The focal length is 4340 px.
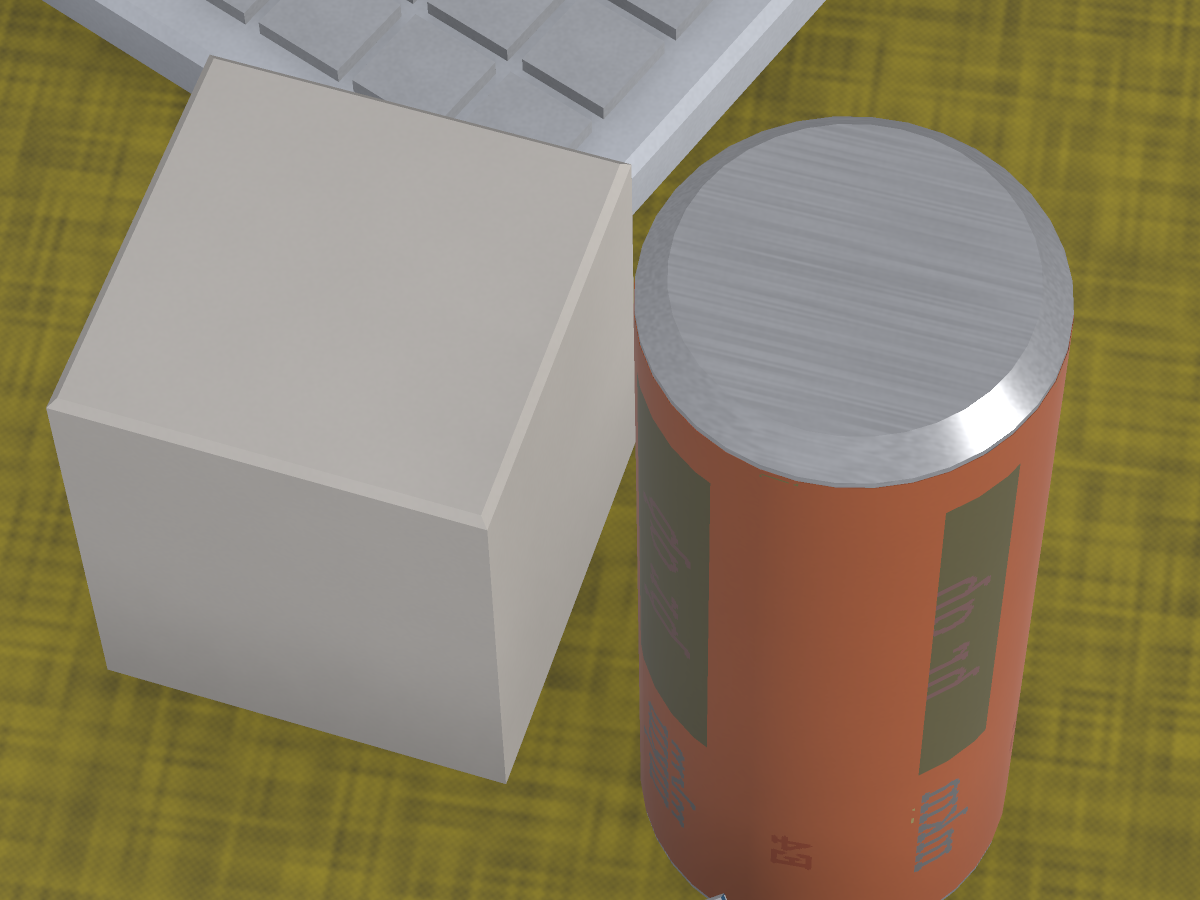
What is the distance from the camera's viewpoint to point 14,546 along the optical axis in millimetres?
657

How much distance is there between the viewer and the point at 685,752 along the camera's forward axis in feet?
1.930

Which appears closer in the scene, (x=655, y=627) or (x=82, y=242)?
(x=655, y=627)

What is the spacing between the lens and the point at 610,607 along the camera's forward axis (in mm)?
650

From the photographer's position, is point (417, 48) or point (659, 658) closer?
point (659, 658)

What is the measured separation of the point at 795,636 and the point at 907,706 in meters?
0.025

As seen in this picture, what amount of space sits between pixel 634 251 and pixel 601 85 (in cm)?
2.7

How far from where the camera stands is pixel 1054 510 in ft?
2.158

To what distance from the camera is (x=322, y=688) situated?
0.626 m

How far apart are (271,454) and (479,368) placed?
0.030m

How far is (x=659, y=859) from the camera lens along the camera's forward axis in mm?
628

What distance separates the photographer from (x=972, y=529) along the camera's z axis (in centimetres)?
52.7

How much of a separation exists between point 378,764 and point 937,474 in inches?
5.97

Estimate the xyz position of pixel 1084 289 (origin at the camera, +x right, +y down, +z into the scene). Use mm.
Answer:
(76, -25, 678)

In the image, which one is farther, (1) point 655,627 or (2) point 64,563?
(2) point 64,563

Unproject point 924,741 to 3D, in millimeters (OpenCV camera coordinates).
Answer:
(43, 38, 570)

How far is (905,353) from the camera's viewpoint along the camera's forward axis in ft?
1.686
